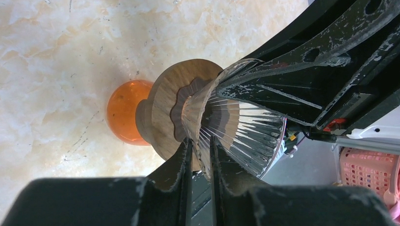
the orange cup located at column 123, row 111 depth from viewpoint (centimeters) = 27.5
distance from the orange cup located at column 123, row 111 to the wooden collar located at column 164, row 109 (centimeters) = 13.0
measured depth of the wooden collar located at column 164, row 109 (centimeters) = 16.7
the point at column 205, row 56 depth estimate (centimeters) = 37.0
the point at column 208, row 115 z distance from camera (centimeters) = 20.2
